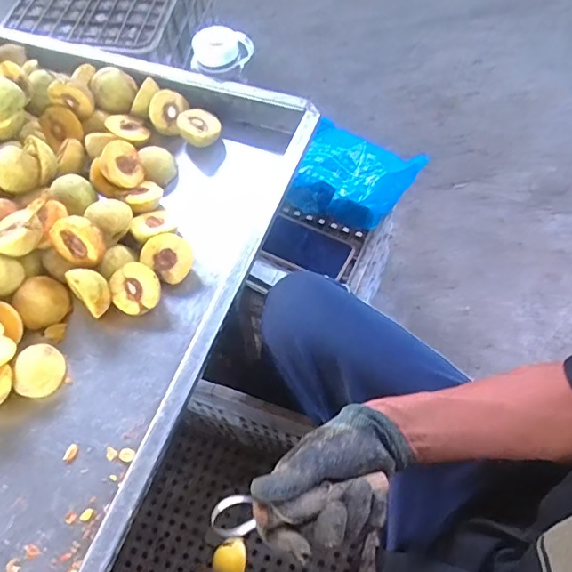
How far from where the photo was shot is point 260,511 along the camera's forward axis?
0.385 m

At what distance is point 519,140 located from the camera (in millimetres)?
1220

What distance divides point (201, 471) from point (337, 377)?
465mm

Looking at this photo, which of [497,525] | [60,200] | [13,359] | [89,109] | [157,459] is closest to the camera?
[497,525]

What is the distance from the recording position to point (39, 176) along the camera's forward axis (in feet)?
2.201

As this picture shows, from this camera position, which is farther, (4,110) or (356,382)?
(4,110)

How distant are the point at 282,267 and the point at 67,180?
0.315 metres

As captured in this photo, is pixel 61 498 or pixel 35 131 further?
pixel 35 131

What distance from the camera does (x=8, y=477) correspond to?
20.86 inches

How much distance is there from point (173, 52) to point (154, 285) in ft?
2.583

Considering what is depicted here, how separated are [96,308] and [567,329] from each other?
0.864 metres

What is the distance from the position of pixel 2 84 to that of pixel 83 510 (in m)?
0.534

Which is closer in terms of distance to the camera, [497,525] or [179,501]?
[497,525]

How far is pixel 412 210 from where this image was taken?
3.834 feet

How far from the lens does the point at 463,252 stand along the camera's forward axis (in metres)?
1.094

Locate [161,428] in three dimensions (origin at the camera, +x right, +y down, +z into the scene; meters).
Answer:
(-0.121, 0.139, 0.497)

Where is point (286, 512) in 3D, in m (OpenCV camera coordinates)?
(0.001, 0.174, 0.385)

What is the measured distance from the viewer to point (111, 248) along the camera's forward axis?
628 millimetres

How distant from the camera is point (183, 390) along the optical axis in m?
0.514

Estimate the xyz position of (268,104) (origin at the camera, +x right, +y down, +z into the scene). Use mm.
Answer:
(-24, -254, 729)

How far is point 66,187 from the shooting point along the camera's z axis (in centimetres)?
65.1

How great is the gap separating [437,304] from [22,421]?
774mm

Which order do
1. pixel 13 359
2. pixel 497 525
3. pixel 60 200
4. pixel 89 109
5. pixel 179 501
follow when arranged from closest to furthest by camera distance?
pixel 497 525, pixel 13 359, pixel 60 200, pixel 89 109, pixel 179 501
